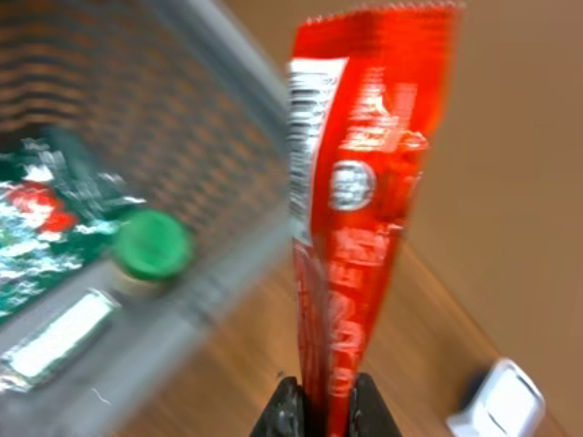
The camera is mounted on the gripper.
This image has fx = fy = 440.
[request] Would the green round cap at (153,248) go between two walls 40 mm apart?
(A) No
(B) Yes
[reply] A
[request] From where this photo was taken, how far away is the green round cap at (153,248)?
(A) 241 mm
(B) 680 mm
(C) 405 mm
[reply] C
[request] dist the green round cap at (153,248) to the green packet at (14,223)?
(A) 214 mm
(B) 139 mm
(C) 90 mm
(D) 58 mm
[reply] B
